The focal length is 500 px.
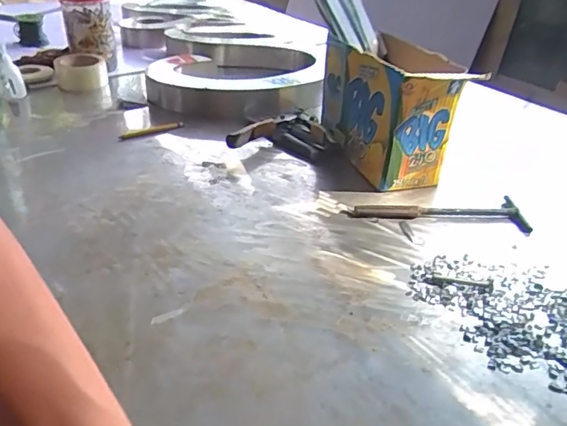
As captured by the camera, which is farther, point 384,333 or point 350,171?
point 350,171

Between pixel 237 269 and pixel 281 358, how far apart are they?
13.8cm

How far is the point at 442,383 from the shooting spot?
1.426 feet

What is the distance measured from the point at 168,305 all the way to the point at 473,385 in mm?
298

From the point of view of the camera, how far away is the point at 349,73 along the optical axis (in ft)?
2.536

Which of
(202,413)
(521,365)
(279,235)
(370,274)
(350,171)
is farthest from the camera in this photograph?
(350,171)

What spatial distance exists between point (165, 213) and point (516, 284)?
43.4 centimetres

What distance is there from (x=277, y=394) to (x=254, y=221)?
274 millimetres

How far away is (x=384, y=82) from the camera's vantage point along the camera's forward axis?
2.232ft

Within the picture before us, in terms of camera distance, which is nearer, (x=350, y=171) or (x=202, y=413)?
(x=202, y=413)

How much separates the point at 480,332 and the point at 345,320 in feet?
0.432

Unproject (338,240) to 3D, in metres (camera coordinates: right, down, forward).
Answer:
(0.068, 0.035, 0.619)

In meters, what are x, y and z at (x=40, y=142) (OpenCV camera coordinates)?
(-0.408, -0.118, 0.839)

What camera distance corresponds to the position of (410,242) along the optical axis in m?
0.622

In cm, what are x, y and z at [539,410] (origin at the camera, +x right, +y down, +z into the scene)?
(21.3, 16.4, 41.5)

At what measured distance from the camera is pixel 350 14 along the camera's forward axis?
0.908m

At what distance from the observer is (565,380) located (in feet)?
1.449

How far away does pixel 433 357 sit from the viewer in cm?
46.0

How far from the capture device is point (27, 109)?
1.032m

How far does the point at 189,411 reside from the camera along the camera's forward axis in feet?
1.344

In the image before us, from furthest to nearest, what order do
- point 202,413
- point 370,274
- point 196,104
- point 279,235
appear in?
point 196,104
point 279,235
point 370,274
point 202,413

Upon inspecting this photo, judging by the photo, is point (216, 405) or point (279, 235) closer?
point (216, 405)

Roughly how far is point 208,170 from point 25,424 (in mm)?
539
